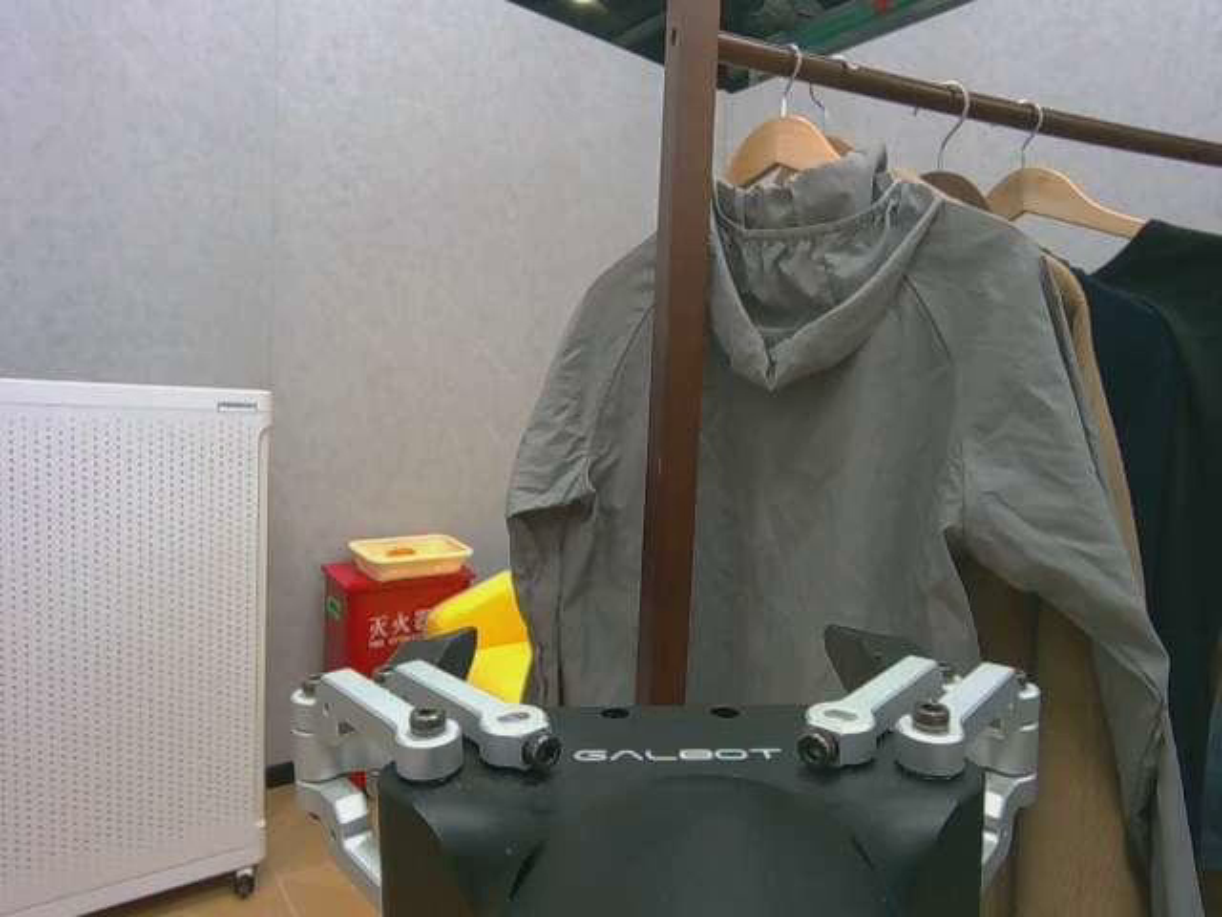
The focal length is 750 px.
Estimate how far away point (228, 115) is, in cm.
172.6
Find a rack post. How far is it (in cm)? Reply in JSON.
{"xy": [673, 358], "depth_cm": 66.2}
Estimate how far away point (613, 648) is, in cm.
75.1
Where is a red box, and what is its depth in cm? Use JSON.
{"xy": [371, 616], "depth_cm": 182.2}
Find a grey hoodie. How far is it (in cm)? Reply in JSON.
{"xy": [898, 425], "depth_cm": 58.8}
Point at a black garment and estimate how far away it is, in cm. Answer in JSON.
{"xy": [1169, 266], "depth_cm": 67.0}
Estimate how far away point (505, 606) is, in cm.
180.1
